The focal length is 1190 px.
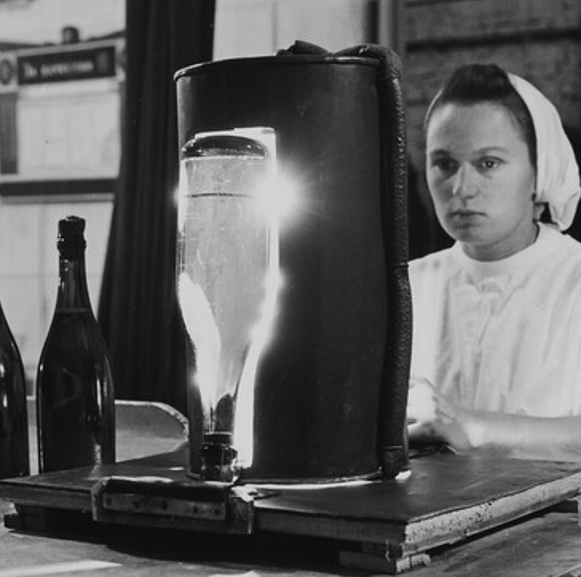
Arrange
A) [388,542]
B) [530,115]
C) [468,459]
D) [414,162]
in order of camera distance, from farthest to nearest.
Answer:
[414,162] > [530,115] > [468,459] > [388,542]

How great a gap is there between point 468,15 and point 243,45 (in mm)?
2027

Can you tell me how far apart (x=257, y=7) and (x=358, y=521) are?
3.72 meters

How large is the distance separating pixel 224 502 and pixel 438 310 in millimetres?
1443

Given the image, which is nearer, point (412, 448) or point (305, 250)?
point (305, 250)

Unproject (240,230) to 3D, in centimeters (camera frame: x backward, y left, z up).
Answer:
(-93, 4, 4)

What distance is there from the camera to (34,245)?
4844 mm

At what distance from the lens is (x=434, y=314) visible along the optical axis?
2.28m

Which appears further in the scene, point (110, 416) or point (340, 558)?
point (110, 416)

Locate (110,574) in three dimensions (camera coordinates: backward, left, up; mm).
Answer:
(-849, 128, -204)

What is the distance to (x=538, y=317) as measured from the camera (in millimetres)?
2164

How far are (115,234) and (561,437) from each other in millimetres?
1528

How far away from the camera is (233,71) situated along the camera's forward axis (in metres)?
0.96

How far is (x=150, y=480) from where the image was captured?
3.01 feet

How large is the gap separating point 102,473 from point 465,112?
1.27 m

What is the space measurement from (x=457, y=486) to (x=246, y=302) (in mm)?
225

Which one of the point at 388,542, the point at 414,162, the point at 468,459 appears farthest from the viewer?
the point at 414,162

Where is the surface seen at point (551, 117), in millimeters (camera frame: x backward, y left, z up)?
(-2146, -467, 306)

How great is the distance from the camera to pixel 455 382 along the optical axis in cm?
223

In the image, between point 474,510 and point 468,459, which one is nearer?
point 474,510

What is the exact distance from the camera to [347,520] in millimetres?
846

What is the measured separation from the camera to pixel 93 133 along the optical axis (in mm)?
4718

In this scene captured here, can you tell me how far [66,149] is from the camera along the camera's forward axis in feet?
15.7
